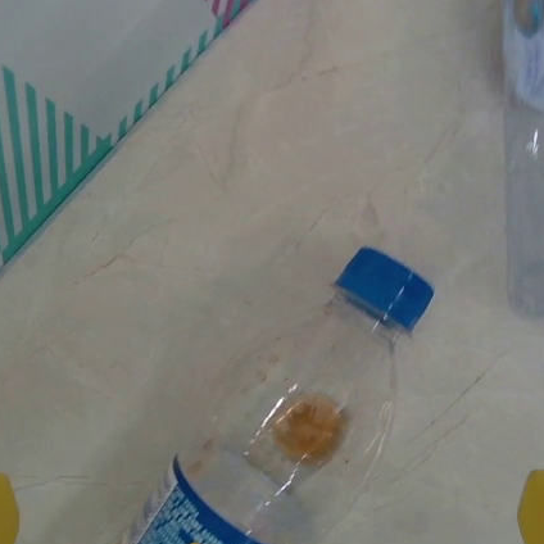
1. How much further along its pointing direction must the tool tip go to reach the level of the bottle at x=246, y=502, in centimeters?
4.5 centimeters
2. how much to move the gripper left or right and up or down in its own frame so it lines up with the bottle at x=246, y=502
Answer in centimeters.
left: 0.6 centimeters and down: 4.9 centimeters
